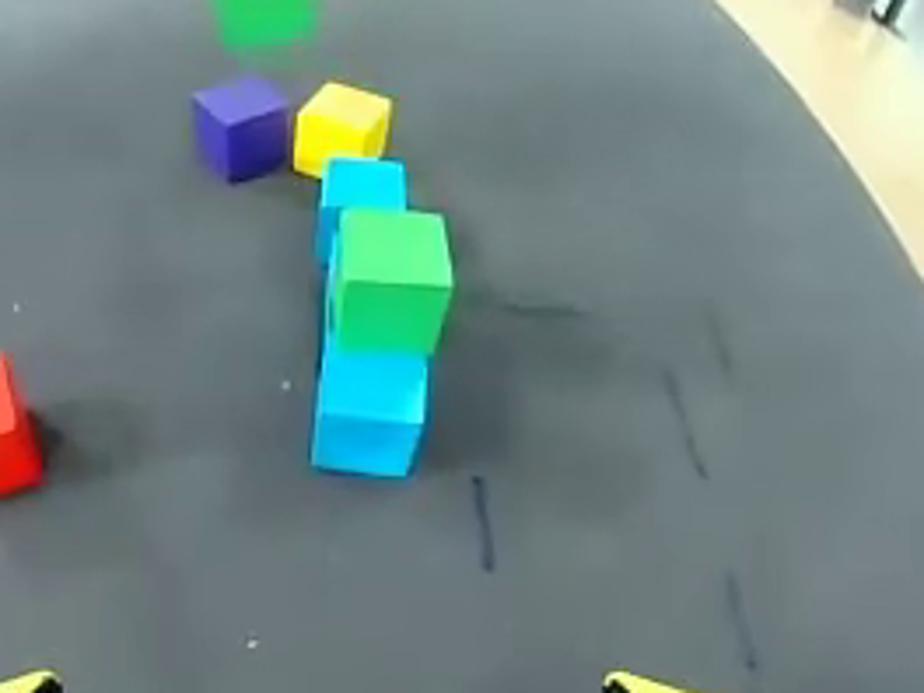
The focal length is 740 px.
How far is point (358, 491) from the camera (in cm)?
22.2
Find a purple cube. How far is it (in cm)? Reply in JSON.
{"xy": [246, 110], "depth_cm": 27.8}
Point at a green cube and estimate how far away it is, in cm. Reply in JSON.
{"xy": [386, 278], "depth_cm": 19.0}
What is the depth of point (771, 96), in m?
0.421
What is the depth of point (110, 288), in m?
0.257
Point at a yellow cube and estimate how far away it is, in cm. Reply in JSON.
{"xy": [348, 120], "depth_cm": 27.8}
